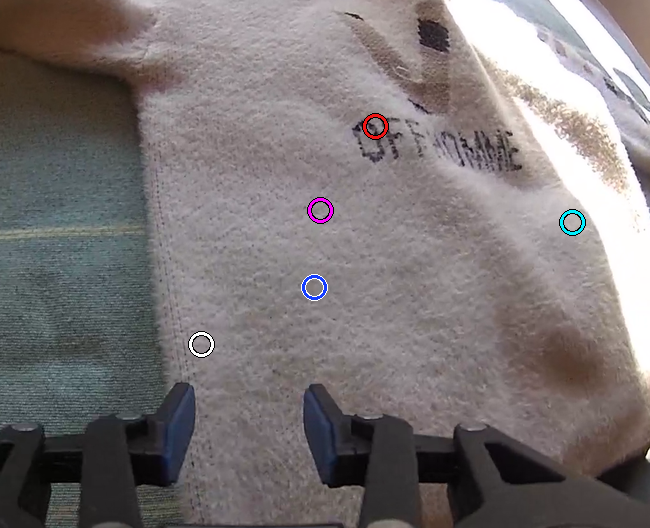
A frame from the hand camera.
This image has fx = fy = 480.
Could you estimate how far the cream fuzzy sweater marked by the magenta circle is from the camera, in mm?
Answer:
275
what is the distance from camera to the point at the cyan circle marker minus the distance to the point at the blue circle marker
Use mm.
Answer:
103
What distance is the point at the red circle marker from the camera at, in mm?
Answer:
317
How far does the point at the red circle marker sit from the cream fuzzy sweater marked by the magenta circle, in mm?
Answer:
85
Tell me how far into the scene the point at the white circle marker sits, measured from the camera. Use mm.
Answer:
223
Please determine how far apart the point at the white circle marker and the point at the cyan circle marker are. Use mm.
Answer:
308
